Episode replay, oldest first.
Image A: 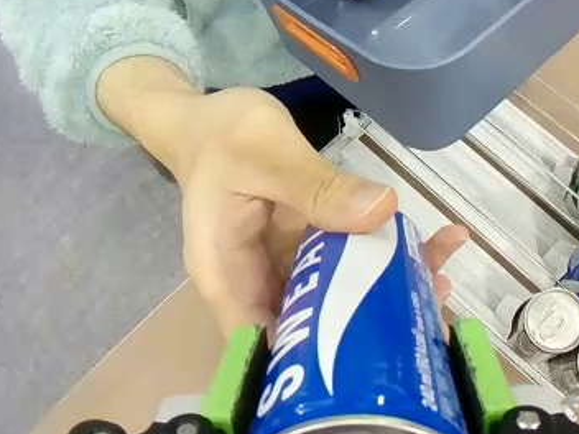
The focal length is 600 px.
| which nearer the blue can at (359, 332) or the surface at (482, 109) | the blue can at (359, 332) |
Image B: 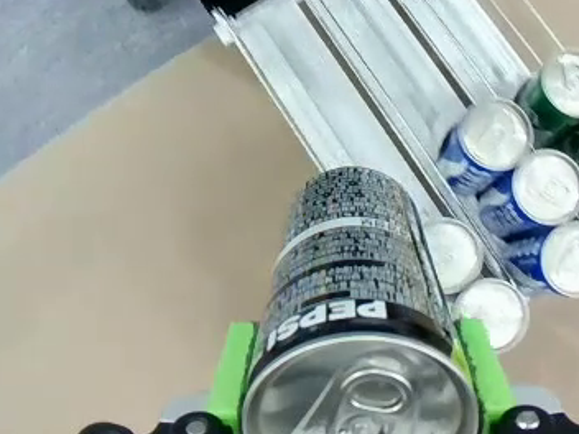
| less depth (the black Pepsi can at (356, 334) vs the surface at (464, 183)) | the black Pepsi can at (356, 334) |
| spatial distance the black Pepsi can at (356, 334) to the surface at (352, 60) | 46.7 cm |
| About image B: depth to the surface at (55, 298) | 55.9 cm |
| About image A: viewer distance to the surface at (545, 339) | 42.8 cm |
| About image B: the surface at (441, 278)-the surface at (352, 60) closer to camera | the surface at (441, 278) |
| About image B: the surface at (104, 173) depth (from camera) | 56.6 cm |
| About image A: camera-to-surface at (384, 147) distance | 63.4 cm |
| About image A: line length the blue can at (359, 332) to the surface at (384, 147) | 52.4 cm |
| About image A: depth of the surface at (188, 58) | 32.1 cm |
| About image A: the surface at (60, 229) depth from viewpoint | 173.0 cm |
